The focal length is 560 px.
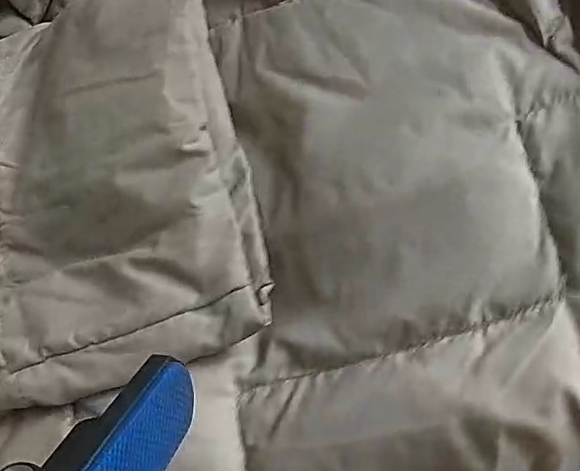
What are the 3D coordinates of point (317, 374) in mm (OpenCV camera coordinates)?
(7, 39, 153)

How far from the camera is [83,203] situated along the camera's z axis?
0.170 m

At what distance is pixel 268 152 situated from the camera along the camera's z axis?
17.4 cm

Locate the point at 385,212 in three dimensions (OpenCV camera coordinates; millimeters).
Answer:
(27, -6, 156)

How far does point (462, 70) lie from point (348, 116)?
38 millimetres

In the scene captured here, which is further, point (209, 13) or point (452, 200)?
point (209, 13)

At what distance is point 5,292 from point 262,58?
0.396 feet

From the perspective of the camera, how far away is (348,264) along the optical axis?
15.7 centimetres

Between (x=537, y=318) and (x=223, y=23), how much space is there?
0.483 feet

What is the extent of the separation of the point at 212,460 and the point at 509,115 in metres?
0.134

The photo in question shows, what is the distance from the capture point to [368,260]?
155mm

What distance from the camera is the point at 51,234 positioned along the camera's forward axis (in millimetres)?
177

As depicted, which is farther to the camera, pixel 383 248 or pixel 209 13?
pixel 209 13

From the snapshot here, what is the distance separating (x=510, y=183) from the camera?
14.7 centimetres

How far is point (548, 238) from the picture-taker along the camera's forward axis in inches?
5.54

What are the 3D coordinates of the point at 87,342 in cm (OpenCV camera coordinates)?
(-6.5, 3.3, 16.6)

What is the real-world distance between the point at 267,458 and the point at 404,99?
0.113 m

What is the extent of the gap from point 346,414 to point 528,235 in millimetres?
71

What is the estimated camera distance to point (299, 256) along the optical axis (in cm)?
16.2

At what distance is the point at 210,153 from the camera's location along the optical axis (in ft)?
0.534
